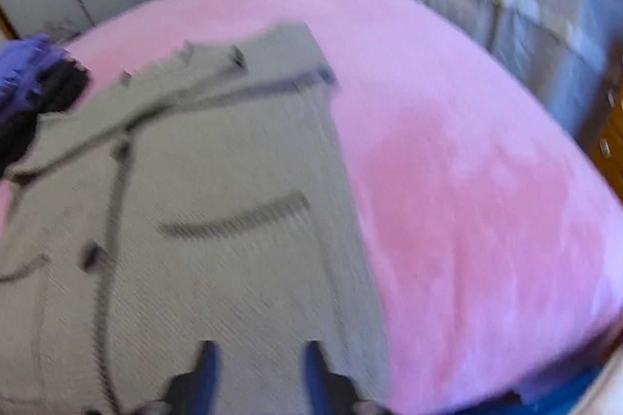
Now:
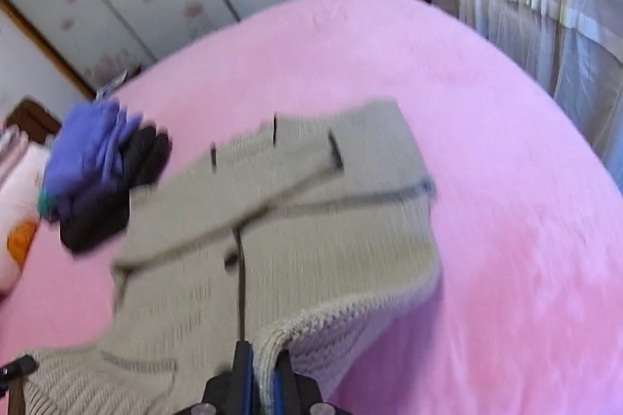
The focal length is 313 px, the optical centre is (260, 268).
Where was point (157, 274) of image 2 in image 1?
[50, 180]
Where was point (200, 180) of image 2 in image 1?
[109, 100]
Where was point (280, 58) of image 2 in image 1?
[210, 12]
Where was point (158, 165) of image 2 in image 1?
[74, 95]
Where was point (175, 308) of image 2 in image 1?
[60, 203]
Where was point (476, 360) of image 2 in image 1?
[386, 220]
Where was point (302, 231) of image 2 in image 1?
[195, 120]
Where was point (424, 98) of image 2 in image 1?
[338, 29]
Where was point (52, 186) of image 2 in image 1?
out of view
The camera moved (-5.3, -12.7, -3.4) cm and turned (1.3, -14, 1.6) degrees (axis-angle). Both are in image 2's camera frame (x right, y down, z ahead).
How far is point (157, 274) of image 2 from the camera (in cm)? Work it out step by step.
In image 1: (50, 180)
Lens distortion: too large to triangulate
Depth: about 48.8 cm
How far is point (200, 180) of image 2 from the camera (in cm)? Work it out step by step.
In image 1: (109, 100)
Lens distortion: too large to triangulate
Depth: about 55.4 cm
